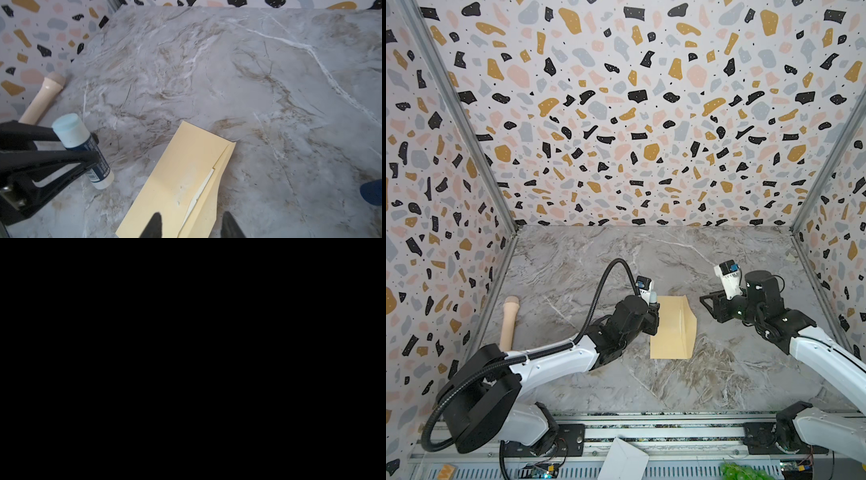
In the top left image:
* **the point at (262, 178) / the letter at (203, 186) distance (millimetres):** 91
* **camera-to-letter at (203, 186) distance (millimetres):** 260
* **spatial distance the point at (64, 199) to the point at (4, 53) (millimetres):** 495
